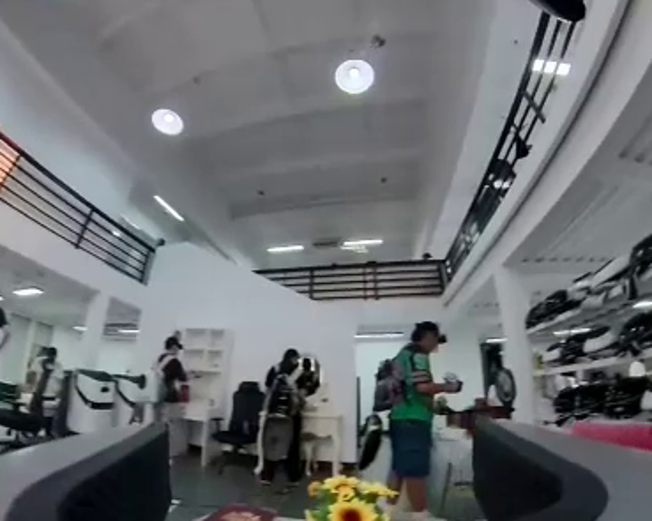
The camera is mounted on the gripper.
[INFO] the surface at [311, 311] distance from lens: 394 cm
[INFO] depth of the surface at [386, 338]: 529 cm
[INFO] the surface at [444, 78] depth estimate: 391 cm
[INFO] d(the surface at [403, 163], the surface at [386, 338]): 375 cm
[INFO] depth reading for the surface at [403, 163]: 559 cm
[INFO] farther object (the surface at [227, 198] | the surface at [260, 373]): the surface at [227, 198]
